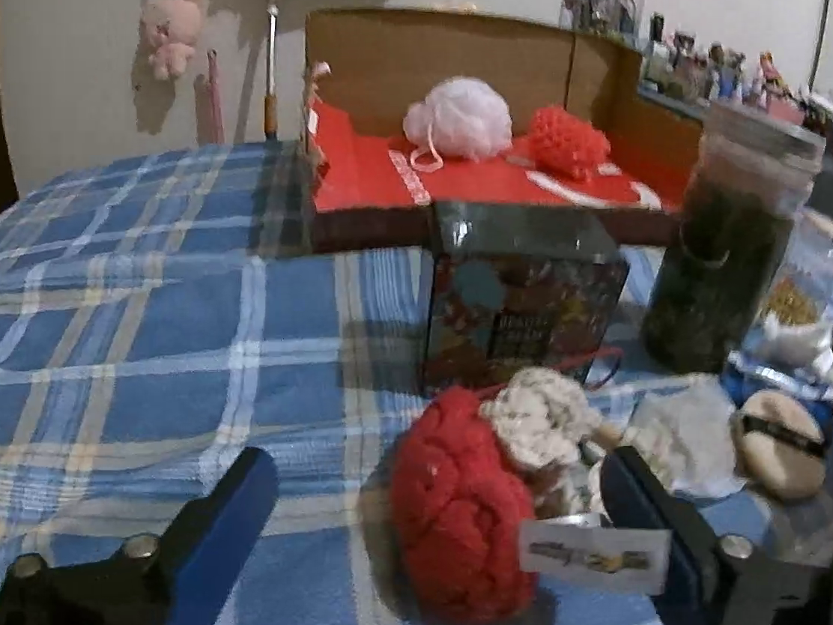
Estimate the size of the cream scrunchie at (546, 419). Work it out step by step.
Actual span ≈ 3.1 cm
Edge pixels: (509, 382), (580, 462)
Span in pixels = sqrt((580 - 509)^2 + (462 - 382)^2) = 107 px
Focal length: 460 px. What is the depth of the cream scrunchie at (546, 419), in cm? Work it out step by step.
Depth = focal length * actual span / span in pixels = 460 * 3.1 / 107 = 13.3 cm
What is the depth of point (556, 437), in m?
0.121
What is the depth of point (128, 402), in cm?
15.4
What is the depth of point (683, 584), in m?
0.062
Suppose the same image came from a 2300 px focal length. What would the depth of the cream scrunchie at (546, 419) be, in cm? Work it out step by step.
Depth = focal length * actual span / span in pixels = 2300 * 3.1 / 107 = 66.6 cm
